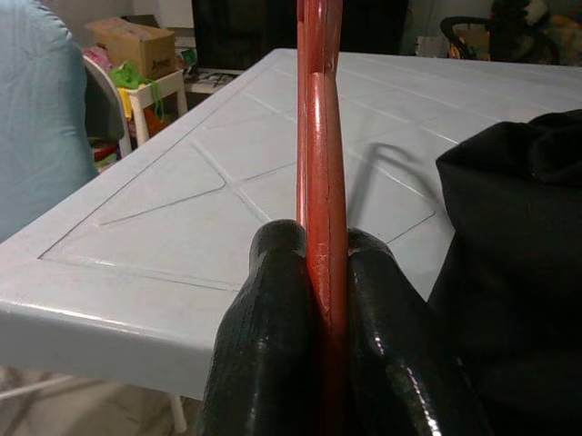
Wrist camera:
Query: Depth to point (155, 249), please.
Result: 20.4 centimeters
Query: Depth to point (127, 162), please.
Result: 29.5 centimeters
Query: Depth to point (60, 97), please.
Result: 65.4 centimeters
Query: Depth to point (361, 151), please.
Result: 33.3 centimeters
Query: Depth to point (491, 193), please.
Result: 17.3 centimeters
